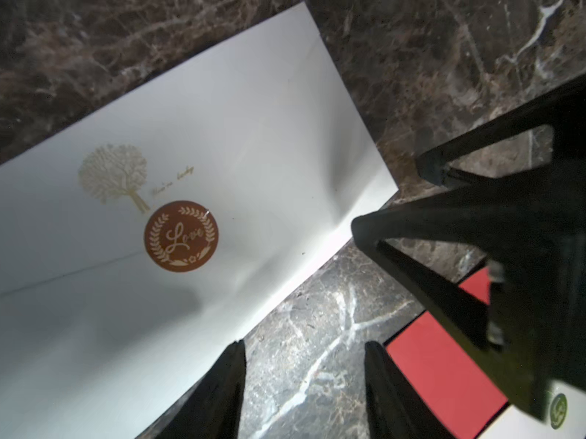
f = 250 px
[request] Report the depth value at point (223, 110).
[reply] Maybe 4.6in.
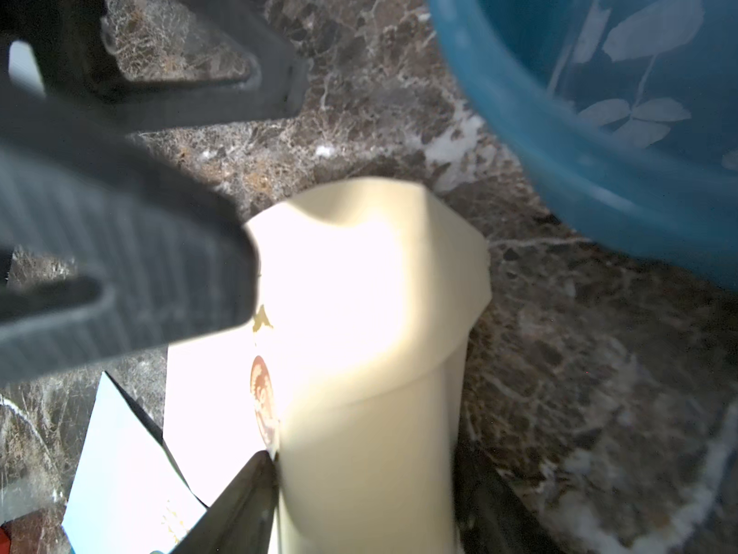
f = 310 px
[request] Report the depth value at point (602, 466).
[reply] Maybe 3.3in.
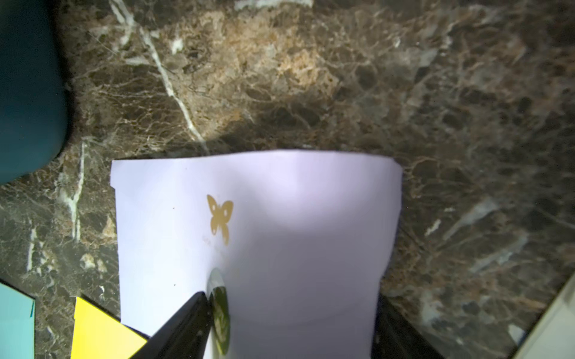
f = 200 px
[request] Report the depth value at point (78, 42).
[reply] Maybe 5.6in.
